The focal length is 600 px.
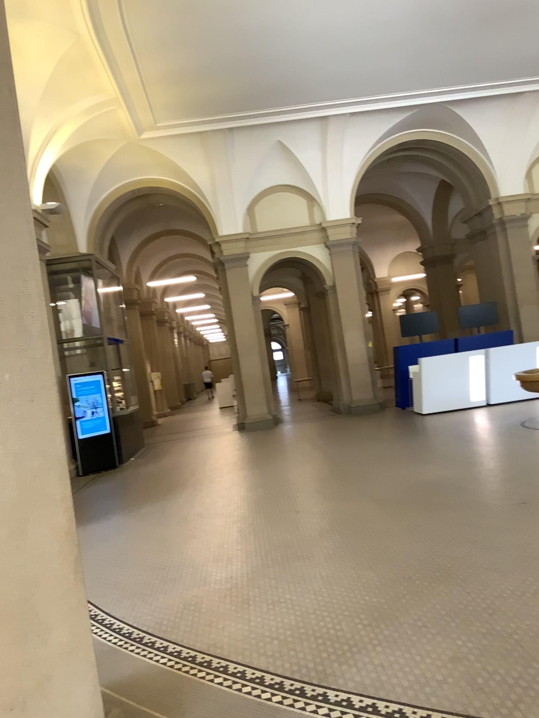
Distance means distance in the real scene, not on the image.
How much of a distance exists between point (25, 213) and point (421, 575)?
3.15 metres

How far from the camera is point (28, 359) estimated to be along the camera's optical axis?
206 cm

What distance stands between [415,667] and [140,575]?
2.49 m

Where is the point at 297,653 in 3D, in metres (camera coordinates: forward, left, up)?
(3.08, -0.14, -1.53)

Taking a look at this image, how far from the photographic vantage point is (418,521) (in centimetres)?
483

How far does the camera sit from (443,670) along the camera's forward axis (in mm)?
2730

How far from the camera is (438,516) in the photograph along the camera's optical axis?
4895mm

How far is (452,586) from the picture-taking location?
3.61 metres

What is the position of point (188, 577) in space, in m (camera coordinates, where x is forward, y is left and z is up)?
(4.39, 0.60, -1.62)

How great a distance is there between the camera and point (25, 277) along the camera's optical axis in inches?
82.4

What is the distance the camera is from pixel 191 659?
10.5 feet

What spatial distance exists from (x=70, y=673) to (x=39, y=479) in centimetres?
67

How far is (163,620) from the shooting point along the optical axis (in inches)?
147

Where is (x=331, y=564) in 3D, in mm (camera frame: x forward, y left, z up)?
(4254, -431, -1469)

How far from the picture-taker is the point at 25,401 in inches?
80.0
